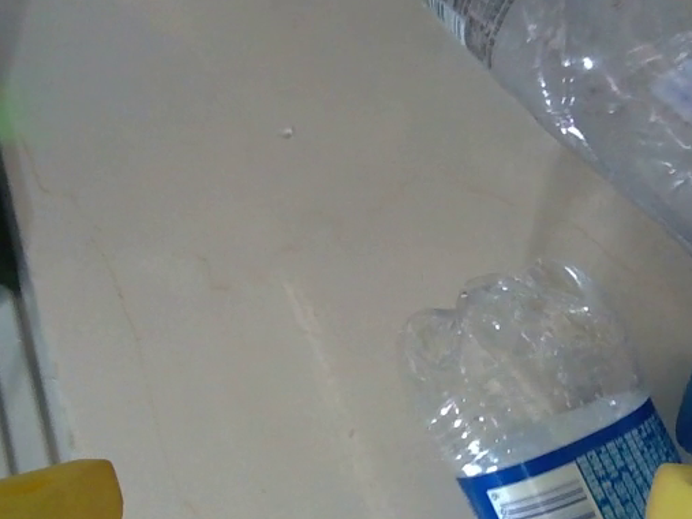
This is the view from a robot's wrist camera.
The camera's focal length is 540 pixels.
The approach-axis offset between the TCP and the blue-labelled bottle at pixel [557, 447] is 0.028 metres.
Compared with the jaws, the blue-labelled bottle at pixel [557, 447] is off to the right.
